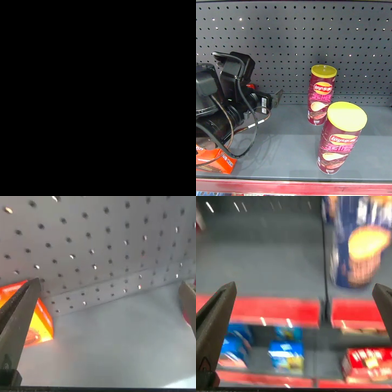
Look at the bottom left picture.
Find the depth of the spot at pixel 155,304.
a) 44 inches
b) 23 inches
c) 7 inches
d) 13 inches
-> d) 13 inches
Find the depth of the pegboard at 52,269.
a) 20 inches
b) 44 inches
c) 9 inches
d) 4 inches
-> c) 9 inches
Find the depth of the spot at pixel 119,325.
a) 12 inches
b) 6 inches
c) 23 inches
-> a) 12 inches
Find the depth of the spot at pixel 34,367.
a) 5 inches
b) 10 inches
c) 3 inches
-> b) 10 inches
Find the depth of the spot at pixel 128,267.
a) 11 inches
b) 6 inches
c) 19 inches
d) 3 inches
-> a) 11 inches
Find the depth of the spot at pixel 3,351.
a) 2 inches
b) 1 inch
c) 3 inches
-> c) 3 inches
